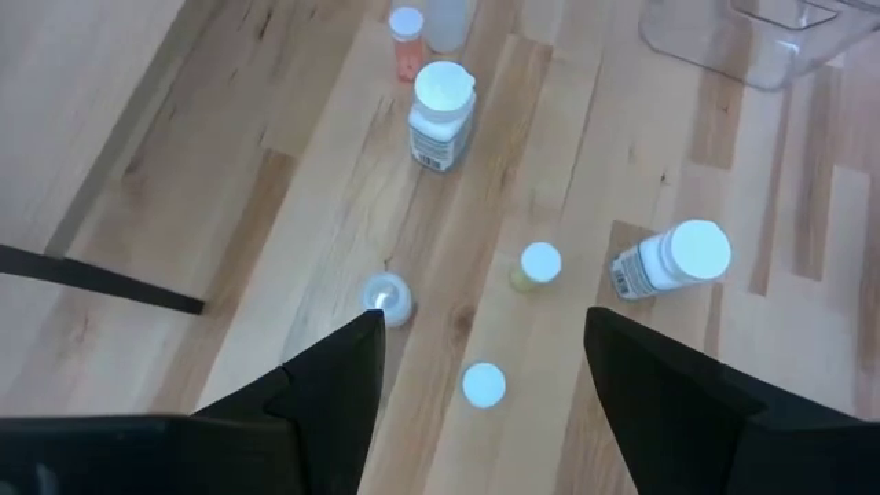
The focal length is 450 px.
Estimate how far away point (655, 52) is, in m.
0.411
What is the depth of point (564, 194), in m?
0.373
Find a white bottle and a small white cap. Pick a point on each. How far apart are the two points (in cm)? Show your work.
White bottle: pixel (677, 260), depth ≈ 27.6 cm
Small white cap: pixel (484, 385), depth ≈ 27.3 cm
Offset in the image plane ≈ 14.3 cm
Depth offset = 27.6 - 27.3 = 0.3 cm
Straight-line distance = √(offset in the image plane² + depth offset²) = √(14.3² + 0.3²) = 14.3 cm
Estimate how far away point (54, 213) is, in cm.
20.1
